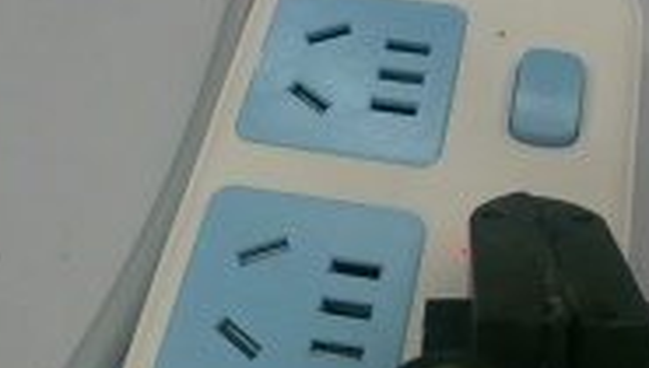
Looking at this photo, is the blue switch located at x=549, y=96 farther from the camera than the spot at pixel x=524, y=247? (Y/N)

Y

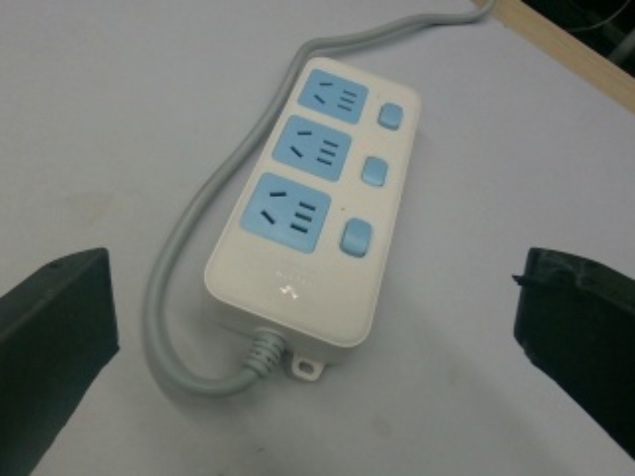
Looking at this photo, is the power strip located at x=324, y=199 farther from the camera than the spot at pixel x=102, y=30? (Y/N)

N

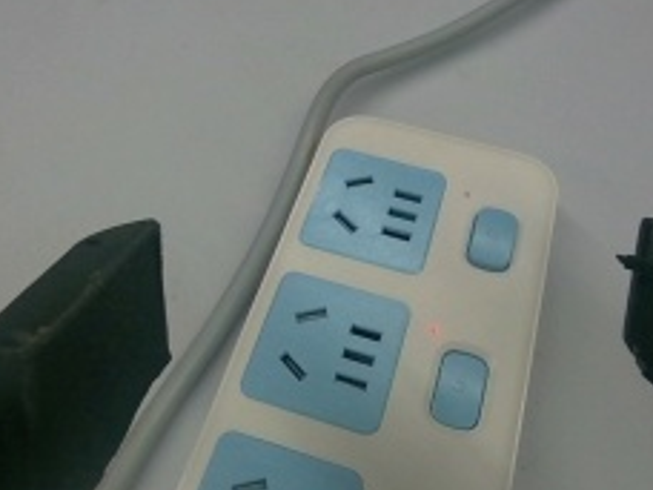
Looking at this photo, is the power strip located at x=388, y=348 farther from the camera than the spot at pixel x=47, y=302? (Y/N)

Y

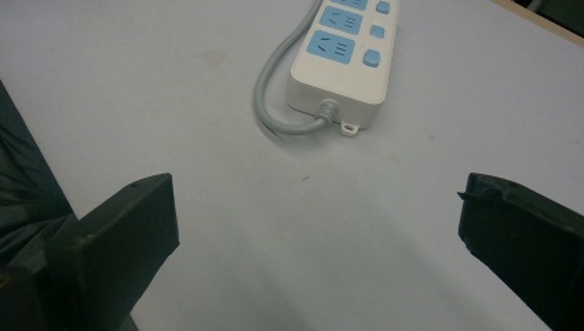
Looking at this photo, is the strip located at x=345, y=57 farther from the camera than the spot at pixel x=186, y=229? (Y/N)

Y

